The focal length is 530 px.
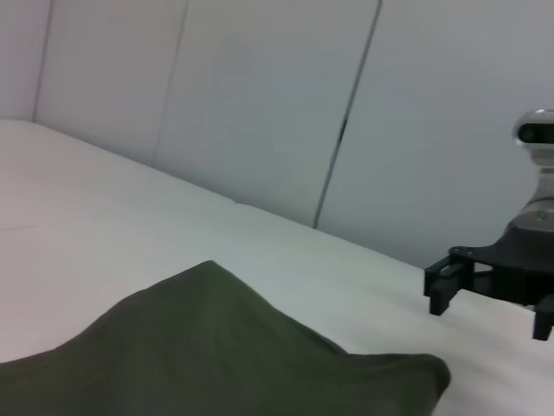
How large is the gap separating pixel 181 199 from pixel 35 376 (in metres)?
0.555

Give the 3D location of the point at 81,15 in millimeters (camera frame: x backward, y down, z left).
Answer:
(-1088, -400, 386)

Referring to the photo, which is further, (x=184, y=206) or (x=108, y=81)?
(x=108, y=81)

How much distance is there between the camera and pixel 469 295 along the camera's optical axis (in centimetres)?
75.1

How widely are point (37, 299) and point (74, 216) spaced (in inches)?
9.19

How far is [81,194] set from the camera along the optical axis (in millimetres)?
736

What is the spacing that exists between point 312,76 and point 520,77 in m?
0.316

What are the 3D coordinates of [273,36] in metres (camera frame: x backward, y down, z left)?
(-0.915, -0.300, -0.003)

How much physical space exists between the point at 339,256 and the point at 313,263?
8.3 cm

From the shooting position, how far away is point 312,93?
0.896 metres

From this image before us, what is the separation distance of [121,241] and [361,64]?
490mm

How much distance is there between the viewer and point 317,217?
0.916 metres

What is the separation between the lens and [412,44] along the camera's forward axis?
2.684ft

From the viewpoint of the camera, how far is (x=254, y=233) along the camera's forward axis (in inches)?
30.59

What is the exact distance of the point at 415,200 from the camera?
84.5 centimetres

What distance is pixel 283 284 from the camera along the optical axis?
0.591 meters

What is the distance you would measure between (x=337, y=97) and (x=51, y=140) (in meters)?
0.567

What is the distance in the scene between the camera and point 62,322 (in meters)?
0.392

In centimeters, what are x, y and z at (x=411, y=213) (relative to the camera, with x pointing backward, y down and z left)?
(-85.0, 0.5, -22.6)

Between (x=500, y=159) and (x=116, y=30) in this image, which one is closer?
(x=500, y=159)
